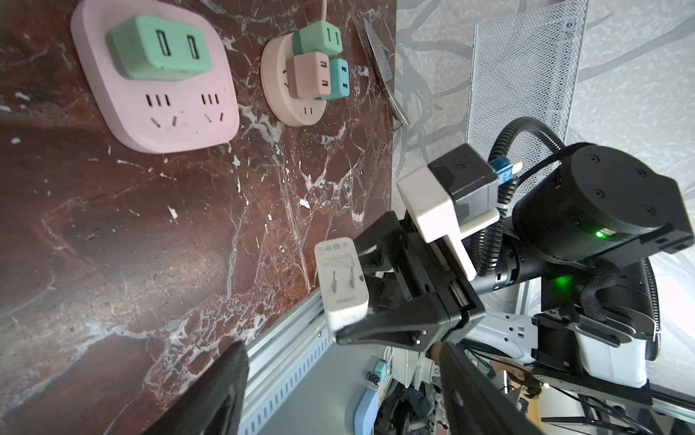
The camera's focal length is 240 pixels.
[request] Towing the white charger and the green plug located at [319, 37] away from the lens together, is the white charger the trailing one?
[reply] yes
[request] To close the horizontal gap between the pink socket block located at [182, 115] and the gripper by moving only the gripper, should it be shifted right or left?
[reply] left
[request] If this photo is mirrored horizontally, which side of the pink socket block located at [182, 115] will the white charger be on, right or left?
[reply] left
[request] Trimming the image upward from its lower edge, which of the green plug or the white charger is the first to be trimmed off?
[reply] the white charger
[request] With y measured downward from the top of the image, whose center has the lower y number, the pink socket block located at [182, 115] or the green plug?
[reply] the green plug
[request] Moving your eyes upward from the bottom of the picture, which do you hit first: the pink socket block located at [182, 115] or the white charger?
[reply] the white charger
